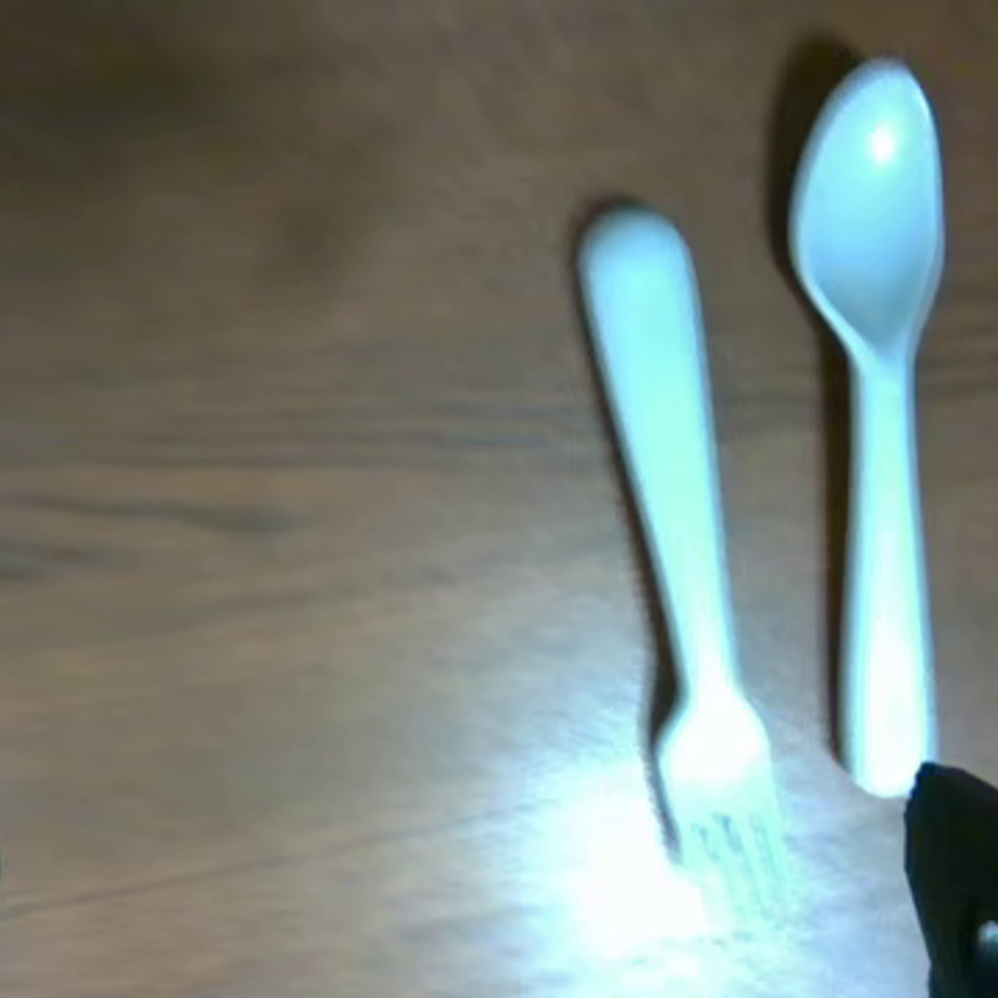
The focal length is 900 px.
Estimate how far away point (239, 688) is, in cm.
19.3
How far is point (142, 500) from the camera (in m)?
0.18
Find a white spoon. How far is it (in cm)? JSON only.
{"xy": [866, 206], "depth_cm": 18.6}
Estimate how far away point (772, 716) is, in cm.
21.3
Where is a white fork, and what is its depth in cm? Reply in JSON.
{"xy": [638, 281], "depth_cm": 18.2}
